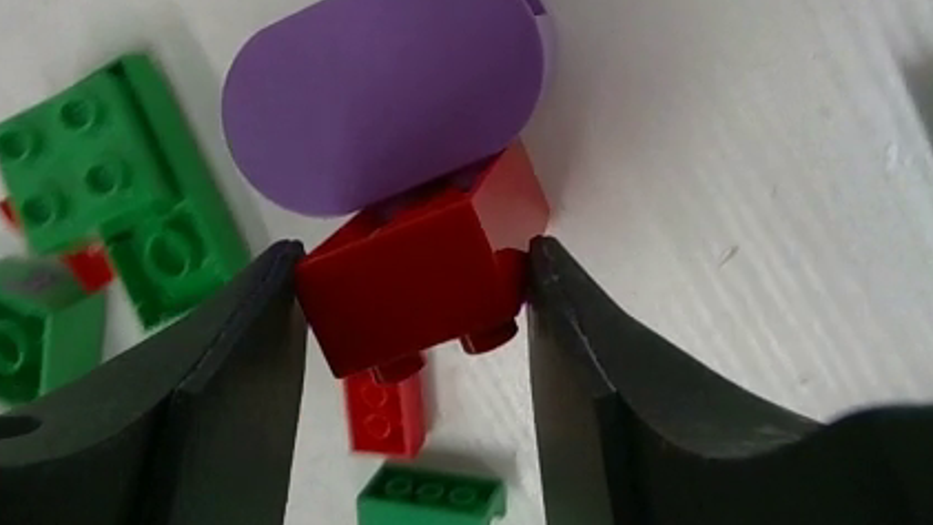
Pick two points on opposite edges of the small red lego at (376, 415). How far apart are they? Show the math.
Physical span ≈ 1.8 cm
Edges: (349, 415), (424, 415)
Apparent span = 424 − 349 = 75 px
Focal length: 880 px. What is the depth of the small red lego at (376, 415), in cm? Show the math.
Distance = focal length × physical span ÷ apparent span = 880 × 1.8 ÷ 75 = 21.1 cm
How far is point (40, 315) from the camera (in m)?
0.22
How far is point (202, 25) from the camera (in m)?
0.21
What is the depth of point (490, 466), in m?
0.21
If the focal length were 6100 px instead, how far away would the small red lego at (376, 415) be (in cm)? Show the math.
Distance = focal length × physical span ÷ apparent span = 6100 × 1.8 ÷ 75 = 146.4 cm
